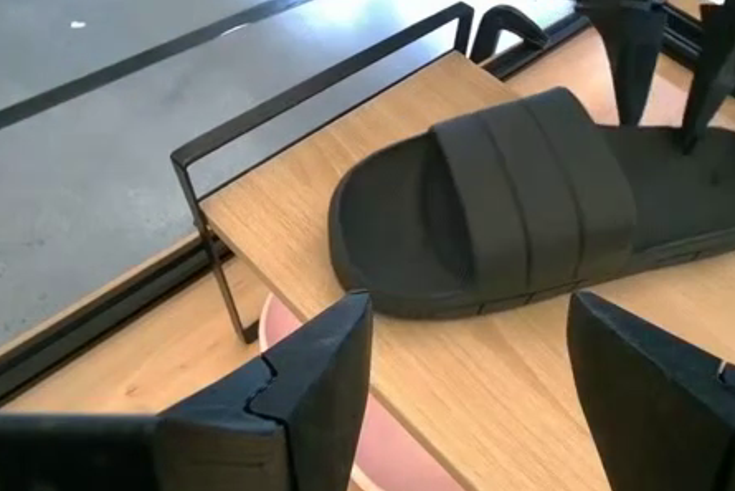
Q1. Which of the soft-looking pink slide seen at x=398, y=475 or the black slide seen at x=527, y=204 could be slid right, as the camera sees it, without getting any closer to the other?
A1. the black slide

Q2. After a 90-degree clockwise rotation of the image, is the soft-looking pink slide seen at x=398, y=475 positioned above or below the black slide seen at x=527, y=204?
A2. above

